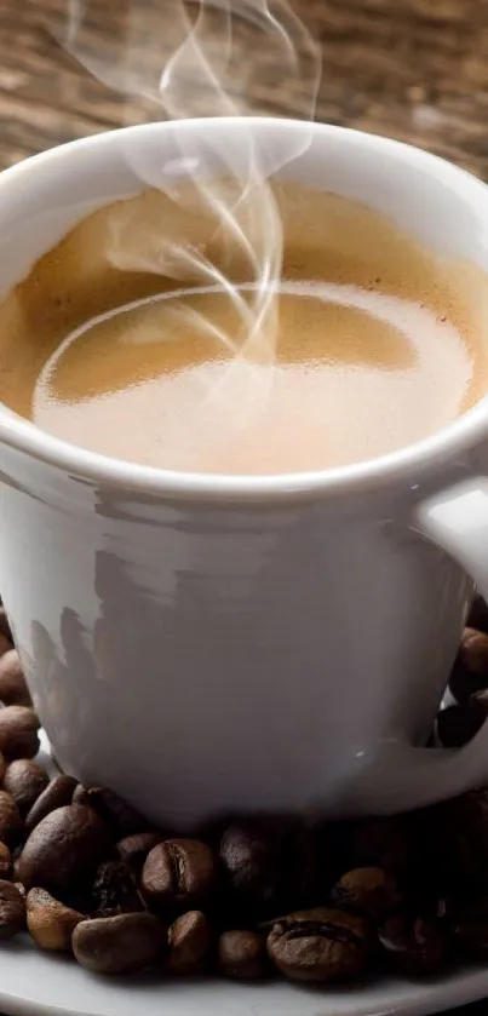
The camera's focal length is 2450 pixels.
Q1. How much is the width of the roasted coffee bean located at (319, 945)?
A1. Around 0.3 inches

